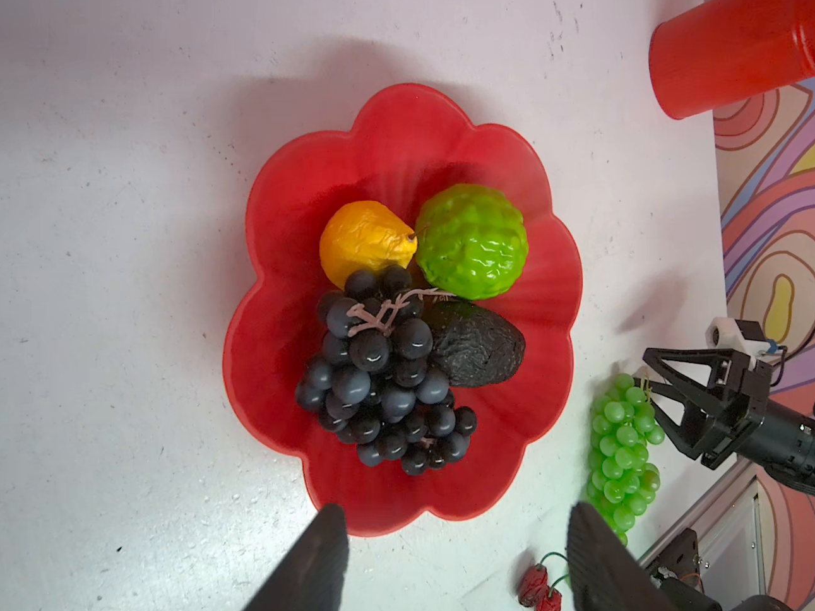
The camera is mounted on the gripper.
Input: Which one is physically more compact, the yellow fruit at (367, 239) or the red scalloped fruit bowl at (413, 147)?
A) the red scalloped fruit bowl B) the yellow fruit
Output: B)
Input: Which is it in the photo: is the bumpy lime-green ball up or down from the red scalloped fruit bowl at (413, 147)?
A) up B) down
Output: B)
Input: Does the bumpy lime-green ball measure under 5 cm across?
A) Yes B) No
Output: B)
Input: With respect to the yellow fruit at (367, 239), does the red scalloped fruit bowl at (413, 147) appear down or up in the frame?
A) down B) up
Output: B)
